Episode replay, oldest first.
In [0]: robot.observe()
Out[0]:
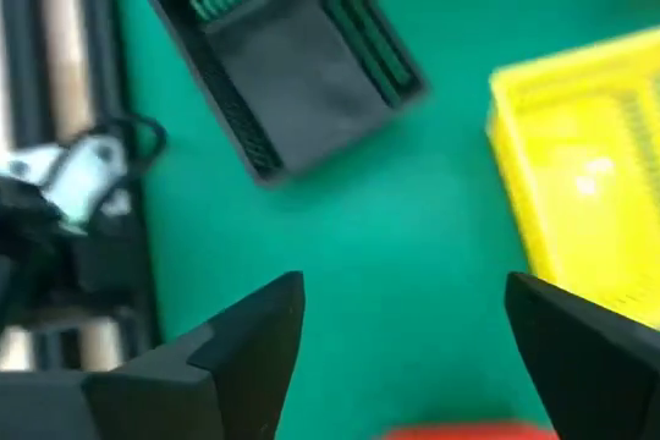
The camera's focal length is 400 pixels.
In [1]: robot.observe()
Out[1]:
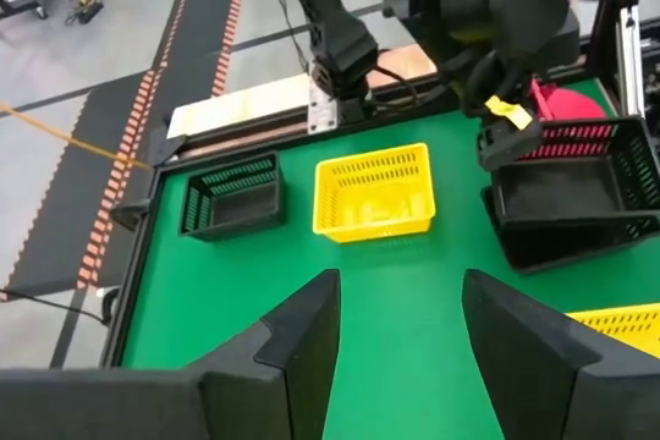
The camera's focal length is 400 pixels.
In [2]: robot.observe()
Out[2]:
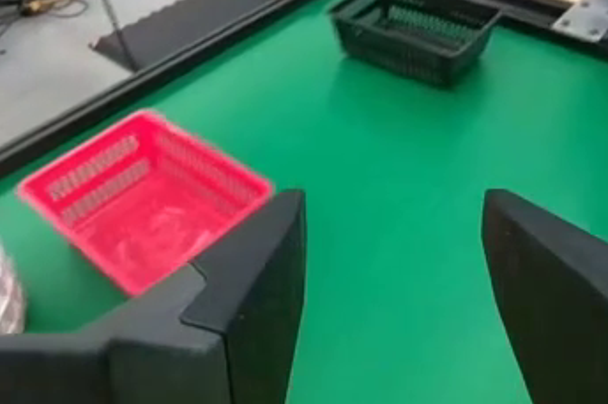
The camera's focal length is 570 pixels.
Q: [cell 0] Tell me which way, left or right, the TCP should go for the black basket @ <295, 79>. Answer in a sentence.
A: Relative to my fingers, the black basket @ <295, 79> is on my left.
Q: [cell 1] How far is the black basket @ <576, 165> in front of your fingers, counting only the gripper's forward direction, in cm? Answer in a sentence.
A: The along-axis distance from the fingertips to the black basket @ <576, 165> works out to 36.1 centimetres.
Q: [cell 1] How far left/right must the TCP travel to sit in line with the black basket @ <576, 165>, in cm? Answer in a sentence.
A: Taken left-right from the claw, the black basket @ <576, 165> is located 23.6 centimetres to the right.
